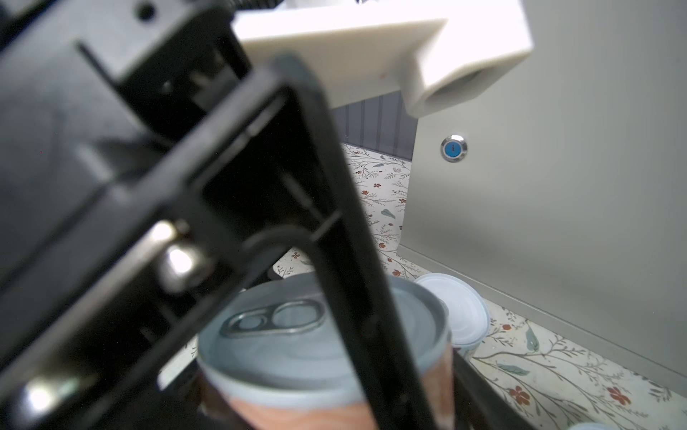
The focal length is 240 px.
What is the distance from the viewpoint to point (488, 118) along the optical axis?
224mm

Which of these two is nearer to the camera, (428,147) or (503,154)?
(503,154)

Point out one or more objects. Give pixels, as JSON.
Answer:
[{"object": "orange-labelled can", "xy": [320, 342]}]

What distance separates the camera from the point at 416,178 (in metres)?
0.30

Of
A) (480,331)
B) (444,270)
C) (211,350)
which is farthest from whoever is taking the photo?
(444,270)

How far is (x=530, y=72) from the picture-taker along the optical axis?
7.58 inches

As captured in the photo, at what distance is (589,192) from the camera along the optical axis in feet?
0.66

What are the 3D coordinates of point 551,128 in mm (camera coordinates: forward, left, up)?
(199, -182, 62)

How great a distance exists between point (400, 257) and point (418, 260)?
0.03 meters

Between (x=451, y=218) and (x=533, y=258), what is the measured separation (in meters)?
0.09

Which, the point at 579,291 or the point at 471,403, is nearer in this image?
the point at 471,403

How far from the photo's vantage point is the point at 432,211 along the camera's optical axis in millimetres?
304

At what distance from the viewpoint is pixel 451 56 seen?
0.07 m

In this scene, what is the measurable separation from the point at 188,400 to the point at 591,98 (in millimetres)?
292

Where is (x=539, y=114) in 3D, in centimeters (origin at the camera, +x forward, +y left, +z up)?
(20.0, -17.4, 7.3)

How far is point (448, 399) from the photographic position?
0.200ft

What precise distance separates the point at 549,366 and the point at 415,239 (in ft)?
0.58

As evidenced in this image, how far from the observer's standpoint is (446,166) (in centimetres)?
26.8
